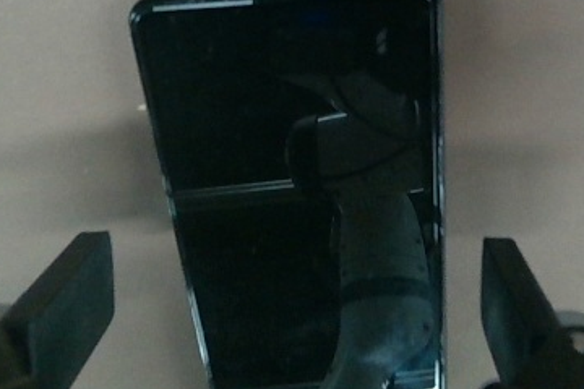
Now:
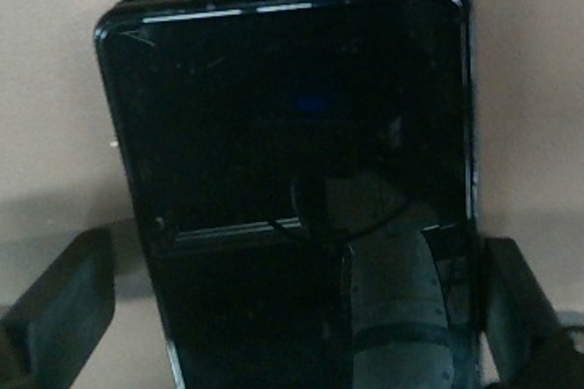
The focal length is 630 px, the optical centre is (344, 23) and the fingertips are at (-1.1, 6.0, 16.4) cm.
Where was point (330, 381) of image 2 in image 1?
[319, 306]
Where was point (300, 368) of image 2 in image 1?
[295, 297]
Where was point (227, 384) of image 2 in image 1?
[234, 308]
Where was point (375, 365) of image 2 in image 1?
[361, 316]
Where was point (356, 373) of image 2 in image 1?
[343, 320]
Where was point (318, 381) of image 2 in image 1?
[310, 307]
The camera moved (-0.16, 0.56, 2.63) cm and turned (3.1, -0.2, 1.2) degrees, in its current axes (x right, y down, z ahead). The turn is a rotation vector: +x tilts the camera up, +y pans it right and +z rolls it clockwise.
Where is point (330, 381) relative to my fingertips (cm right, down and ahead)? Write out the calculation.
Same point in image 1: (319, 306)
Lens distortion: small
With the camera's turn undone = (319, 306) rotated by (-3.1, 0.2, -1.2) degrees = (327, 348)
Shift in y = 348 - 381 = -33 px
Pixels from centre = 348 - 23 = 325 px
Depth = (focal length * move down - pixels from centre * move ahead) / shift = (630 * 0.56 - 325 * 2.63) / (-33) = (352.8 - 854.75) / (-33) = -501.95 / (-33) = 15.2 cm
Right of the camera = (x - centre x) * depth / focal length = (330 - 344) * 15.2 / 630 = -0.3 cm
Down from the camera = (y - centre y) * depth / focal length = (381 - 23) * 15.2 / 630 = 8.6 cm
From the fingertips = (right, down, depth) - fingertips = (-0.3, 8.6, 15.2) - (-1.1, 6.0, 16.4) = (0.8, 2.6, -1.2) cm
Between the fingers? no
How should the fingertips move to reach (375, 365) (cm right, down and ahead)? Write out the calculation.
Same point in image 1: (361, 316)
Lens distortion: small
With the camera's turn undone = (361, 316) rotated by (-3.1, 0.2, -1.2) degrees = (370, 358)
Shift in y = 358 - 365 = -7 px, too small to triangulate
Estimated depth: about 14.4 cm
Right of the camera = (x - centre x) * depth / focal length = (375 - 344) * 14.4 / 630 = 0.7 cm
Down from the camera = (y - centre y) * depth / focal length = (365 - 23) * 14.4 / 630 = 7.8 cm
From the fingertips = (right, down, depth) - fingertips = (0.7, 7.8, 14.4) - (-1.1, 6.0, 16.4) = (1.8, 1.8, -2.0) cm
Between the fingers? maybe
